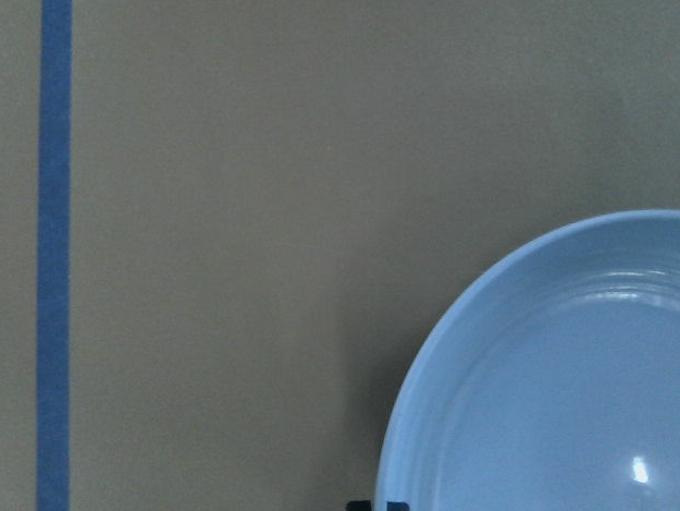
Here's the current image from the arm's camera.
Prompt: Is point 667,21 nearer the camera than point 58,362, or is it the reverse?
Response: point 58,362

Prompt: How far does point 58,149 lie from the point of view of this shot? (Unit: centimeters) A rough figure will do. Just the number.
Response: 17

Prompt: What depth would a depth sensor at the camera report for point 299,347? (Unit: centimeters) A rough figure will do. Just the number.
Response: 17

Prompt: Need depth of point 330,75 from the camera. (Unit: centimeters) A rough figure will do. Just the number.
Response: 18

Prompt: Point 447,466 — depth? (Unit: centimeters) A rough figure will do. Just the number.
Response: 16

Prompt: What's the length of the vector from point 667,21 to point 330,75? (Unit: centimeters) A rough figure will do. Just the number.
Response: 13

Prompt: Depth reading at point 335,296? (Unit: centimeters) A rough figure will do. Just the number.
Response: 17

